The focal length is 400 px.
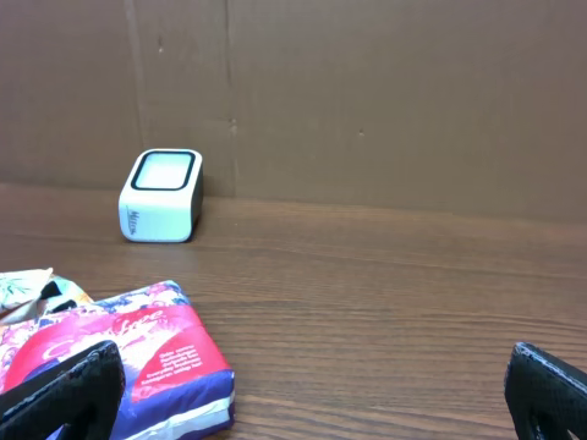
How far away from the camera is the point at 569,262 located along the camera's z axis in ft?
1.60

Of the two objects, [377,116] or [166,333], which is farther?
[377,116]

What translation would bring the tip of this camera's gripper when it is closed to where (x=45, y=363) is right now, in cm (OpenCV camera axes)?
(-16.1, 5.7, 16.3)

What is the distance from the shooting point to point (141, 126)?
0.63 meters

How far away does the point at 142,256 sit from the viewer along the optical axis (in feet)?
1.60

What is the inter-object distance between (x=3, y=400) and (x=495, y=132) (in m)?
0.63

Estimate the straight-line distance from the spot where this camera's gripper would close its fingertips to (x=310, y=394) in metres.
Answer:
0.23

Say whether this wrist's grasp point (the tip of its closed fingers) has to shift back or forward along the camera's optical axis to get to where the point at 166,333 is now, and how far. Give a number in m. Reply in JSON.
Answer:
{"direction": "forward", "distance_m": 0.190}

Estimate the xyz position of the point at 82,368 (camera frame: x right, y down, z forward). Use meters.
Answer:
(-0.043, 0.030, 0.082)

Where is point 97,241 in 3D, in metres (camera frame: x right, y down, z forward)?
(-0.250, 0.027, 0.518)

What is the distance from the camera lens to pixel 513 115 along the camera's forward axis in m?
0.55

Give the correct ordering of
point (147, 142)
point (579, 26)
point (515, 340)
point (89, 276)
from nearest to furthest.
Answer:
point (515, 340) → point (89, 276) → point (579, 26) → point (147, 142)

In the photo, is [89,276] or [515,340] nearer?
[515,340]

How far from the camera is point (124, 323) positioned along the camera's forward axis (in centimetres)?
29.4

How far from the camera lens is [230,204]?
0.63 meters

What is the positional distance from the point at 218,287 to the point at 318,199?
0.886ft

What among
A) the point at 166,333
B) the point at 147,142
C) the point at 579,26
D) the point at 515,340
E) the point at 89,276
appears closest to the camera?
the point at 166,333

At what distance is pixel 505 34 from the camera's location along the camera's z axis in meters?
0.51

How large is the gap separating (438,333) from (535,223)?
0.34m

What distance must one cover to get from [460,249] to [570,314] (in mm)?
148

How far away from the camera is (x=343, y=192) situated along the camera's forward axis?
63.7cm

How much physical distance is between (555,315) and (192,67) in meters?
0.56

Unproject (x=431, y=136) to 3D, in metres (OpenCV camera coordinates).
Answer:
(0.205, -0.125, 0.580)

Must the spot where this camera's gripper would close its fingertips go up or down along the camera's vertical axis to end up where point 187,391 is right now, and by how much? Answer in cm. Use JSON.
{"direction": "down", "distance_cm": 7.4}

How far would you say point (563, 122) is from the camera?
0.55 m

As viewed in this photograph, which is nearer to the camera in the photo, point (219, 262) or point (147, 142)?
point (219, 262)

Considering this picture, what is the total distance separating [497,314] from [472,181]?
10.57 inches
